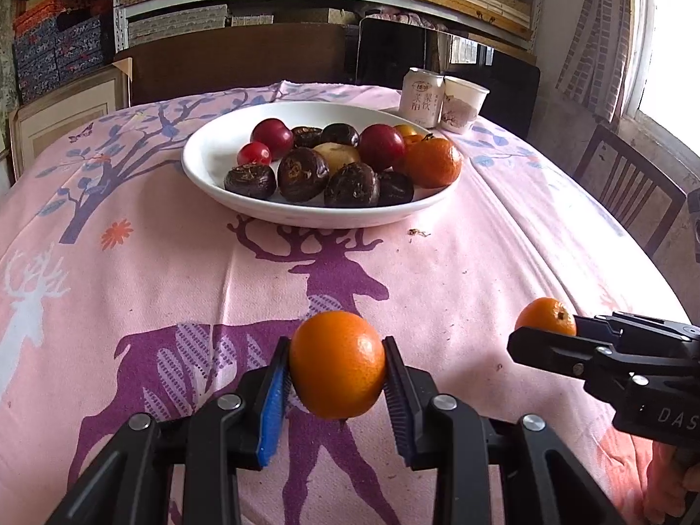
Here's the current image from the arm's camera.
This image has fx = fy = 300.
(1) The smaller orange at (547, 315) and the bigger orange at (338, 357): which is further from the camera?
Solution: the smaller orange
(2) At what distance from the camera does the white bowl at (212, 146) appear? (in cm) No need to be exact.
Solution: 26 cm
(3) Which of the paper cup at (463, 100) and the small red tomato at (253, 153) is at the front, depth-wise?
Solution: the small red tomato
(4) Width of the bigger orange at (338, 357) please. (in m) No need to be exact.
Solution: 0.03 m
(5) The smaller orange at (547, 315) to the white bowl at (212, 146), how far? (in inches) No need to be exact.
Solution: 12 in
